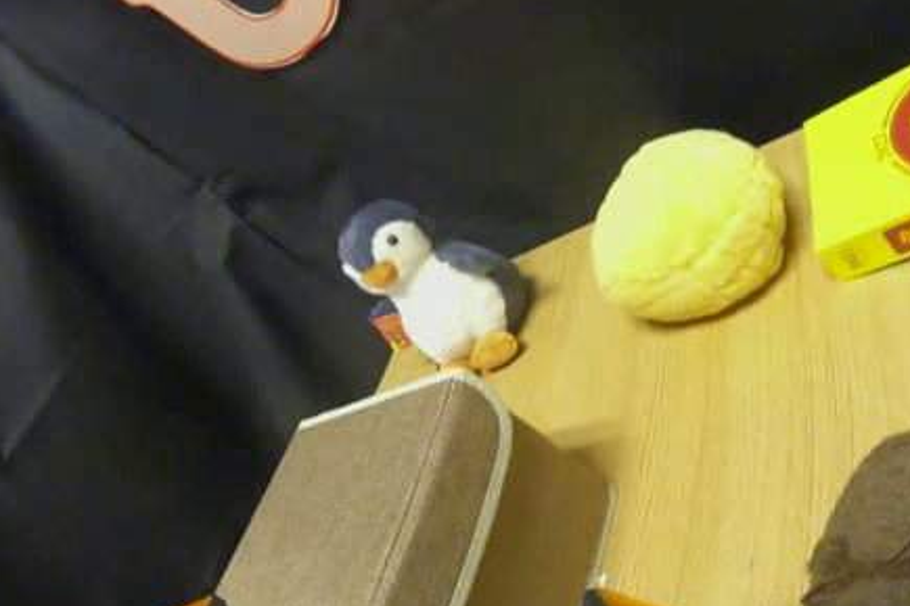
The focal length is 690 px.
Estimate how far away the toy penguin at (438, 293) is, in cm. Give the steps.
True size ≈ 20.7 cm
Endpoints: (337, 241), (519, 336)
Size in pixels = sqrt((519 - 337)^2 + (336 - 241)^2) = 205 px
Depth = focal length * true size / size in pixels = 690 * 20.7 / 205 = 69.7 cm
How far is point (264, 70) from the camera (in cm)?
84.9
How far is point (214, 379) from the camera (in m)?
1.058
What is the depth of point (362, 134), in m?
0.884
